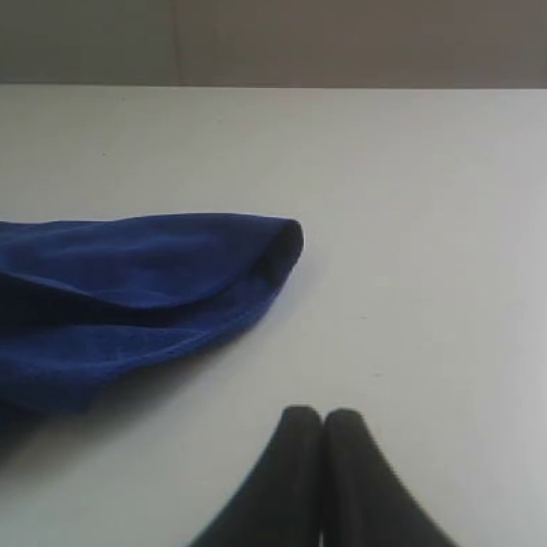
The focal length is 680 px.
To line up with the deep blue terry cloth towel at pixel (13, 319), the gripper must shift left.
The fingertips would draw even with the deep blue terry cloth towel at pixel (13, 319) after a forward move of 23 cm.
